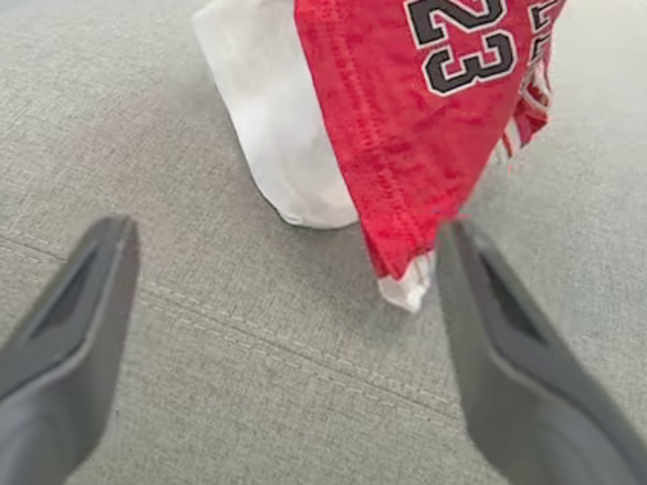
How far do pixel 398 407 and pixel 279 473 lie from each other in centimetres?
5.3

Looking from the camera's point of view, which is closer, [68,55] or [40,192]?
[40,192]

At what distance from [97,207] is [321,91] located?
130 millimetres

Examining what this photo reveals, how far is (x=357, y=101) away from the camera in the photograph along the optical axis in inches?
9.78

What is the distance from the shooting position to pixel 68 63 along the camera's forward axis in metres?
0.399

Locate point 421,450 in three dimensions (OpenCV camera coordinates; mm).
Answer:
(36, 78, 289)

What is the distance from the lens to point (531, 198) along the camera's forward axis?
0.377 m

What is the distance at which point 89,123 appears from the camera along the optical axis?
1.173ft

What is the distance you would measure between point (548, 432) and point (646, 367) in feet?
0.837

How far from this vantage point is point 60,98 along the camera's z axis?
37.0cm

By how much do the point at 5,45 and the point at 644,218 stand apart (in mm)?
361

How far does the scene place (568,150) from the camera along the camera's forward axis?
0.430m

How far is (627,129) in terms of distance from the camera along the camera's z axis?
1.576ft

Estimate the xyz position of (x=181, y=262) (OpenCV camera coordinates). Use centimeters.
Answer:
(-6.0, 0.8, 31.3)

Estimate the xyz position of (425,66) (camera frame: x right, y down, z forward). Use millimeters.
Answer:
(33, -58, 245)

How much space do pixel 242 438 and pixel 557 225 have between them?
18.0 centimetres

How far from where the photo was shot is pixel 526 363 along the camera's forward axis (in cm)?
8.6

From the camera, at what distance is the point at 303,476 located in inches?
11.50

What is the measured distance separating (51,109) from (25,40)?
0.086 m
